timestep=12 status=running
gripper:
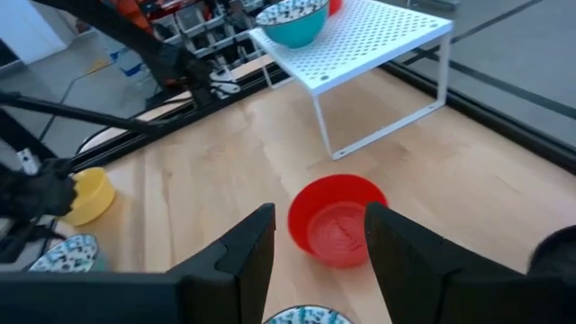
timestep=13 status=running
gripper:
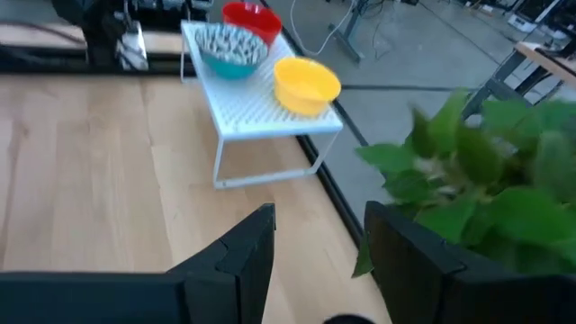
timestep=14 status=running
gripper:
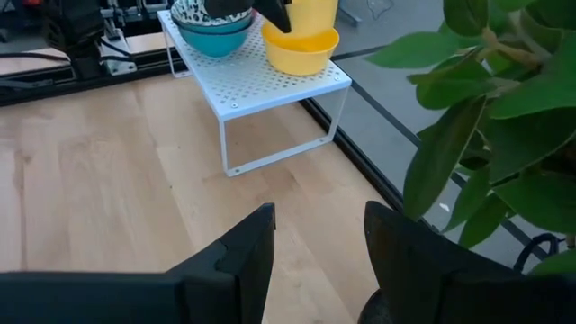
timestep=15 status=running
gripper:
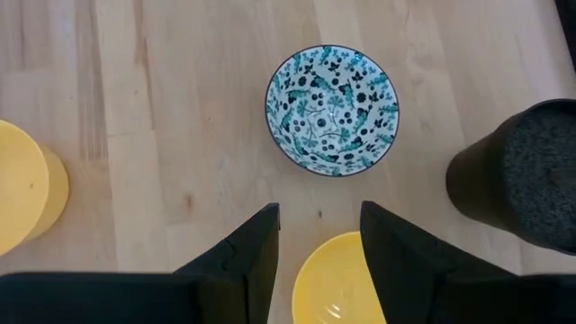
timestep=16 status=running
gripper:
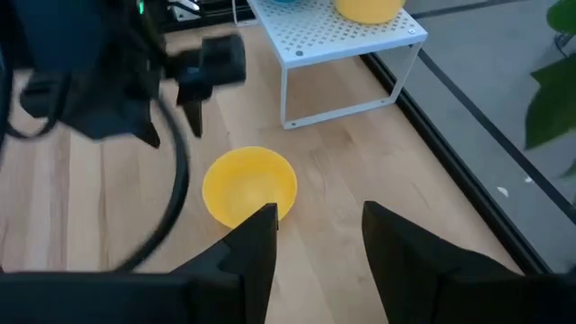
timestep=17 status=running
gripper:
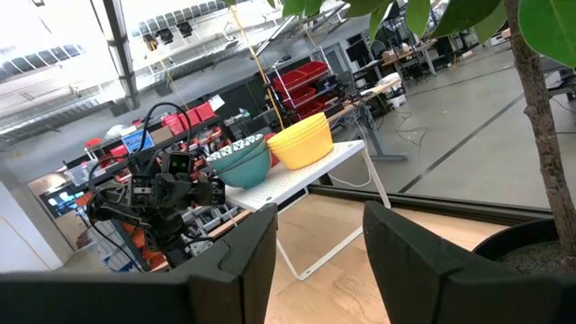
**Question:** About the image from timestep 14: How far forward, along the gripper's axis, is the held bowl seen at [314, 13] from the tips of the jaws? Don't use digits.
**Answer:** three hundred forty-seven millimetres

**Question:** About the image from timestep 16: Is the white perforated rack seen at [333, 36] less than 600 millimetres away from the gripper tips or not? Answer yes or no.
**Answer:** yes

